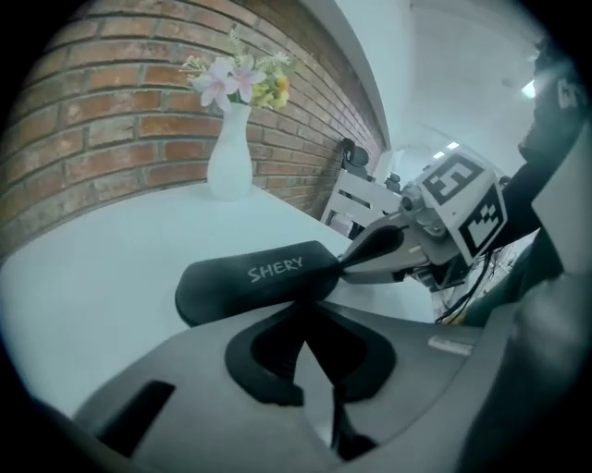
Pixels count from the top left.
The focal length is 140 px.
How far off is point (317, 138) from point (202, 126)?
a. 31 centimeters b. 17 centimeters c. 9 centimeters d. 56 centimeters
d
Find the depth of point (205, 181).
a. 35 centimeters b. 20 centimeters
a
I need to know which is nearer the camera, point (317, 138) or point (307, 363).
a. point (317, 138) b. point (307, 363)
b
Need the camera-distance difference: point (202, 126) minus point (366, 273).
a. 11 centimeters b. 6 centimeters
a
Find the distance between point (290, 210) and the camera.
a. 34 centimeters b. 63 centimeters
a
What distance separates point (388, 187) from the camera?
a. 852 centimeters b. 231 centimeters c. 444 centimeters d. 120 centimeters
b
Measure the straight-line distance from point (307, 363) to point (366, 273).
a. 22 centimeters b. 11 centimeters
b
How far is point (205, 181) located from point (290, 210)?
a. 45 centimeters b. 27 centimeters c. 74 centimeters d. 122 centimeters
b
